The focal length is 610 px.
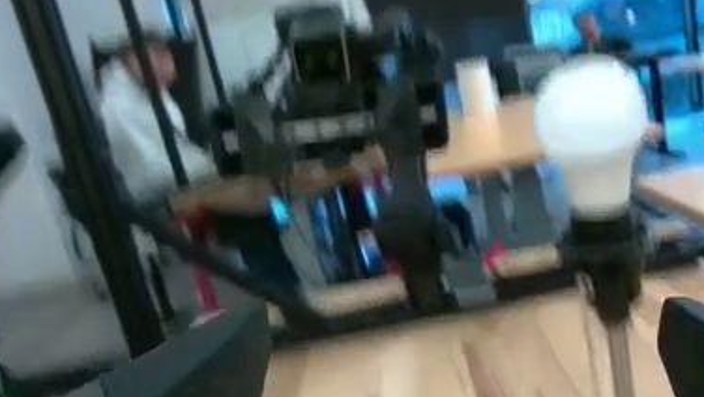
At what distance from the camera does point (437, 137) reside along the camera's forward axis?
50.4 centimetres

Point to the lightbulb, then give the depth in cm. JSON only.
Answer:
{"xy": [590, 113], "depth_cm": 28.9}

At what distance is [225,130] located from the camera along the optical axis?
0.493m

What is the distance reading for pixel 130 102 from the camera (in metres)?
2.540

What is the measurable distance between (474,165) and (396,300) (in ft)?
3.856

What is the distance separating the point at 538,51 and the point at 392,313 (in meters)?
3.712

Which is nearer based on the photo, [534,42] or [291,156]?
[291,156]

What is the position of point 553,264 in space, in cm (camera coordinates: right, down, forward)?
(28.3, 9.3, 83.5)

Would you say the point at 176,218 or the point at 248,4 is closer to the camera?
the point at 176,218

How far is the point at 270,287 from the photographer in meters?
0.786

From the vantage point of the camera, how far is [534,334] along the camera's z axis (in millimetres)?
676

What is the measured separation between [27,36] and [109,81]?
1.955 metres

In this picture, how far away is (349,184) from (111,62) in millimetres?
1078

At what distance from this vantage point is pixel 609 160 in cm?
29.3

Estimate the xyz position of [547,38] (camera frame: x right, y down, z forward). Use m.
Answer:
(1.396, -1.141, 4.291)

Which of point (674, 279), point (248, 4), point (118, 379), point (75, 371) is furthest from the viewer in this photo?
point (248, 4)

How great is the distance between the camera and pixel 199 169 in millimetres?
2618

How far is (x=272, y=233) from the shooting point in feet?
8.578
